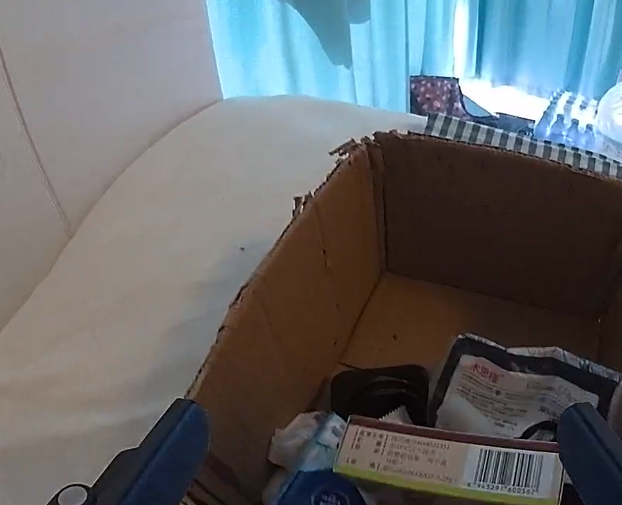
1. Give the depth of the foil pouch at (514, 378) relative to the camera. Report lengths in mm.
236 mm
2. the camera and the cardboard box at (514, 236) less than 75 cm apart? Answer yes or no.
yes
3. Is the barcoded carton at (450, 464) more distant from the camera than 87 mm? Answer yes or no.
yes
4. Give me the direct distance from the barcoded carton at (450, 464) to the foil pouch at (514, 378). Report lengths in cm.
9.5 cm
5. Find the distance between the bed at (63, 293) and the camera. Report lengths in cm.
46.2 cm
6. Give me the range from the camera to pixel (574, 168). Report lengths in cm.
24.7 cm
